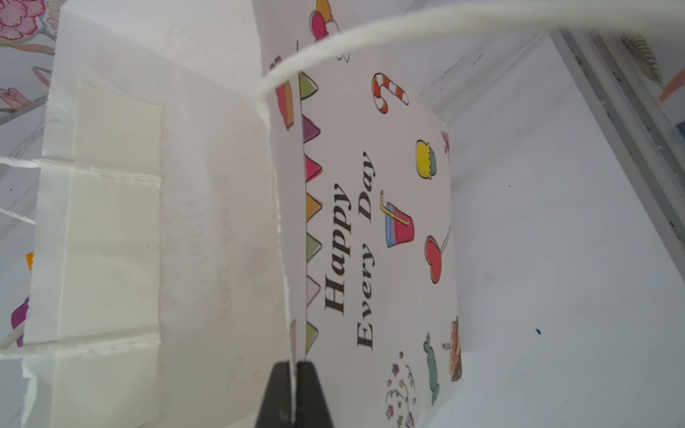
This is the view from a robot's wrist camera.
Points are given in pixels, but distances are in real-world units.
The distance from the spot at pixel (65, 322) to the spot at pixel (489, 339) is 32.7 centimetres.
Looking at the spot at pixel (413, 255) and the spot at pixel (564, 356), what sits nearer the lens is the spot at pixel (413, 255).
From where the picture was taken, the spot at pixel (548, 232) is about 35.0 centimetres away.
